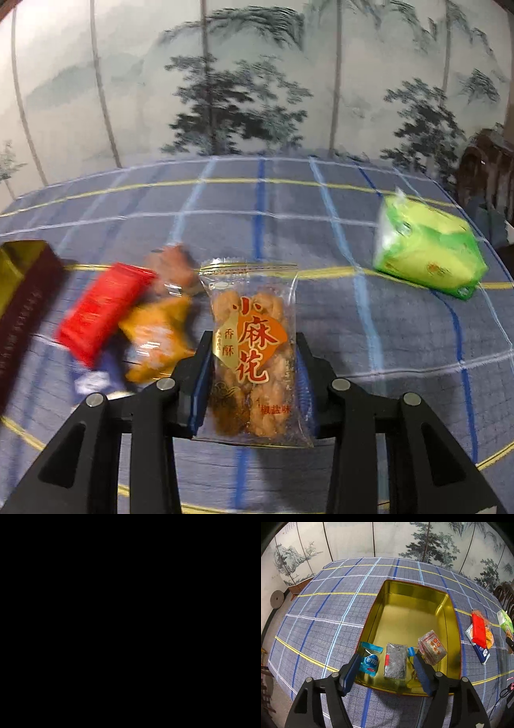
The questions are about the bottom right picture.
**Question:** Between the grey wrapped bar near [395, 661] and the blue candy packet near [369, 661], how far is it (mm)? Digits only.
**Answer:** 41

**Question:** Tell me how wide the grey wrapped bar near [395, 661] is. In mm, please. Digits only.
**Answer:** 35

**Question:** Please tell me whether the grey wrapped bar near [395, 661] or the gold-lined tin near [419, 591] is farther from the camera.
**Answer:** gold-lined tin

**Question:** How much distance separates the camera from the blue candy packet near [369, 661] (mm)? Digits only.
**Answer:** 148

